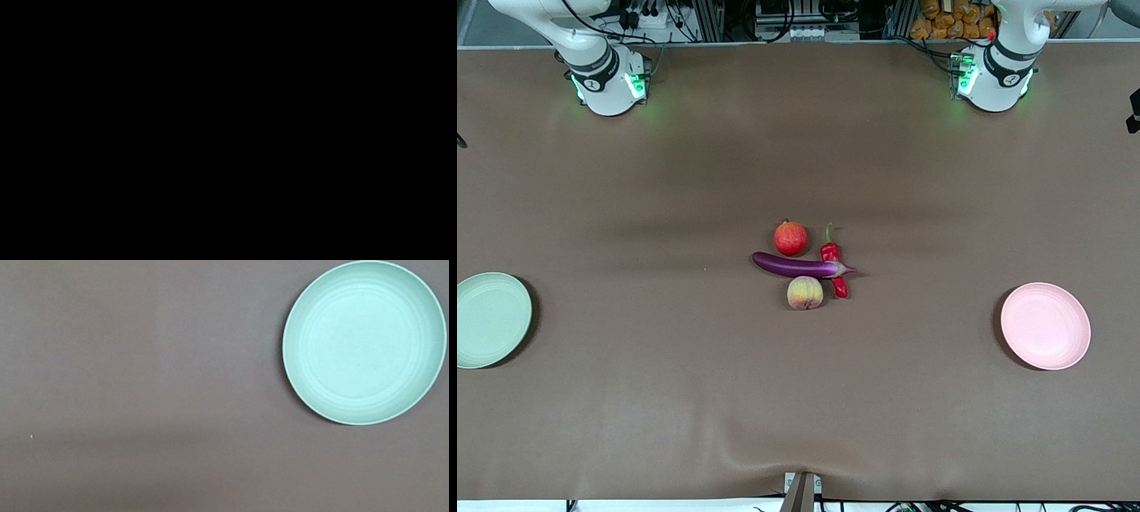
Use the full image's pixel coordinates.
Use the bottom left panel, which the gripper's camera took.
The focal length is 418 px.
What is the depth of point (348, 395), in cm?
60.3
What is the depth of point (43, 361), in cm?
62.8
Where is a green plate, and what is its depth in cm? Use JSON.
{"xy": [364, 342], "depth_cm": 59.0}
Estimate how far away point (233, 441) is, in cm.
63.0
